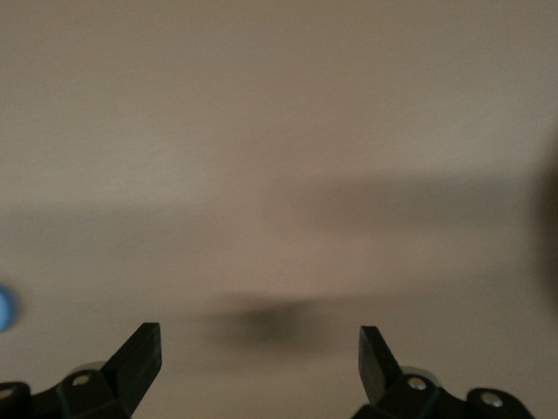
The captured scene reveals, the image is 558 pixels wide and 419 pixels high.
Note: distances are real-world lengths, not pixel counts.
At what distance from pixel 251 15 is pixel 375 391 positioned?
0.642 feet

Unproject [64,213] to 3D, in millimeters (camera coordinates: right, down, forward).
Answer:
(-132, 0, 203)

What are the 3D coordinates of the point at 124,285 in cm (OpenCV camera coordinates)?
(-9.5, 4.4, 20.4)

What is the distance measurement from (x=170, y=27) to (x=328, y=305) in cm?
18.4

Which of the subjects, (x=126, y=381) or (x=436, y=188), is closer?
(x=126, y=381)

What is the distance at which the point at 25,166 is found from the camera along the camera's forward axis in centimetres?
20.2

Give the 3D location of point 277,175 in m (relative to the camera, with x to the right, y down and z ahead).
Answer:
(-0.002, -0.022, 0.195)

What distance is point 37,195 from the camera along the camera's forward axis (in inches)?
7.98

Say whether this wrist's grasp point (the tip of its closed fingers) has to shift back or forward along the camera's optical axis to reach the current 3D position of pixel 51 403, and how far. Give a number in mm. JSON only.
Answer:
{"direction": "back", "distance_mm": 64}

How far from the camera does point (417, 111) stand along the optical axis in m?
0.19

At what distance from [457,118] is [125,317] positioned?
227 mm

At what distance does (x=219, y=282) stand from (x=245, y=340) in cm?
3.9

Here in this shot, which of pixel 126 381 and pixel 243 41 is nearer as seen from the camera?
pixel 126 381

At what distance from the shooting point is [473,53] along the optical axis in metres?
0.18

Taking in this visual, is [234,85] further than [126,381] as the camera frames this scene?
Yes

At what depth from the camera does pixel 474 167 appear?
190mm

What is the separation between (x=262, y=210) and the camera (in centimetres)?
19.7

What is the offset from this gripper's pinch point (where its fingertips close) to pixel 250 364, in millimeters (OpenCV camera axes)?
(-8, 29, 39)

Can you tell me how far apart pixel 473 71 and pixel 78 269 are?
258 mm

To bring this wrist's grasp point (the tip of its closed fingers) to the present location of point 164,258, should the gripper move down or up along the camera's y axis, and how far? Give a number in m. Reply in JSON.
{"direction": "up", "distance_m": 0.035}

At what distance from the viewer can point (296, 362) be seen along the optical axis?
0.662ft

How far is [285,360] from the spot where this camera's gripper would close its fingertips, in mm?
47

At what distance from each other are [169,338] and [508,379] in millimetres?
203

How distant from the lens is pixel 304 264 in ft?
0.65

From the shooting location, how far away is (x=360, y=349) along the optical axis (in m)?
0.14
